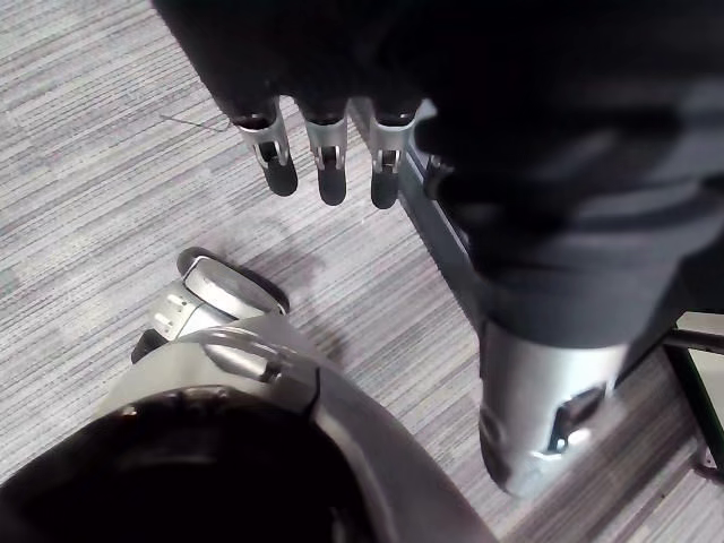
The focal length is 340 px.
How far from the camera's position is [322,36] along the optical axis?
0.219 feet

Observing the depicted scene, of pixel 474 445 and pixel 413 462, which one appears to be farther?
pixel 474 445

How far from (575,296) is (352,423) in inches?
3.59

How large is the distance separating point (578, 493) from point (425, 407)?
0.39 m

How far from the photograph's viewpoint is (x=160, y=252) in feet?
1.78

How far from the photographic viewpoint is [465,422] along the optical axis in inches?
25.62

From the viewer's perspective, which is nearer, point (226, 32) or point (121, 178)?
point (226, 32)

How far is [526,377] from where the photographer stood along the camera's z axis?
3.37 inches

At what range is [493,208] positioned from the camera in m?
0.07

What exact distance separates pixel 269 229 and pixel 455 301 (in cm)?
36.2

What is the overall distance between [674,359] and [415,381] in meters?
0.59

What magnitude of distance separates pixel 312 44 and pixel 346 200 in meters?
0.55

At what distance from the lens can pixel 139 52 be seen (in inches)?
20.97

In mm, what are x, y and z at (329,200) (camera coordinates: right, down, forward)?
(-25, -48, 202)

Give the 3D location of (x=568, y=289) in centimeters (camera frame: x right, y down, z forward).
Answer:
(3.9, 0.1, 6.8)

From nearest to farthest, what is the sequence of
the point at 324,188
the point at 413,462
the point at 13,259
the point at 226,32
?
the point at 226,32
the point at 413,462
the point at 324,188
the point at 13,259

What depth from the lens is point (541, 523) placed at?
2.244 ft

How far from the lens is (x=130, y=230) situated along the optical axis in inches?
21.00

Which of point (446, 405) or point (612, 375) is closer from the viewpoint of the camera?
point (612, 375)

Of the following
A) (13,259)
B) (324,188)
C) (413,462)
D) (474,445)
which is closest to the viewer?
(413,462)

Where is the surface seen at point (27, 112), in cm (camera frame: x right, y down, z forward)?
(-51.2, -25.1, 50.1)

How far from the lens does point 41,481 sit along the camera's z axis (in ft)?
0.34

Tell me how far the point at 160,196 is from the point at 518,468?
0.61 m
